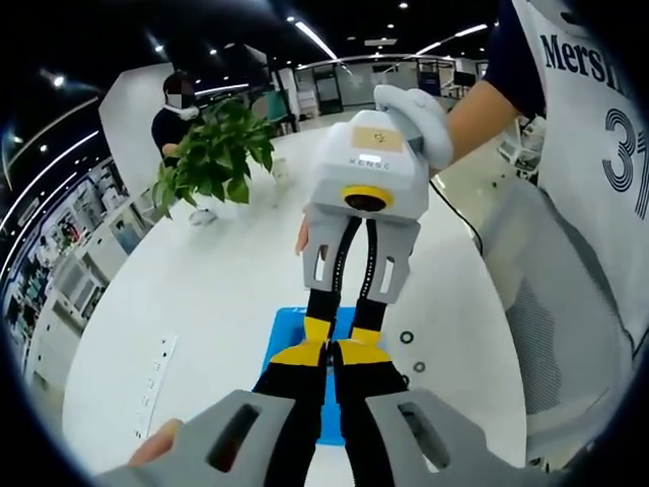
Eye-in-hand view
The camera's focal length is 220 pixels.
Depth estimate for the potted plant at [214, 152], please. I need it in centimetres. 41 centimetres
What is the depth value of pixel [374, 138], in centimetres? 9 centimetres
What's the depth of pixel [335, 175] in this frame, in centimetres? 10 centimetres
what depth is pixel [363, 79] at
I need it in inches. 184 inches
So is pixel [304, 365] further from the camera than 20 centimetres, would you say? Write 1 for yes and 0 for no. 0
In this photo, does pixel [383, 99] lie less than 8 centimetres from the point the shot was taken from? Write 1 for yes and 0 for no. 0
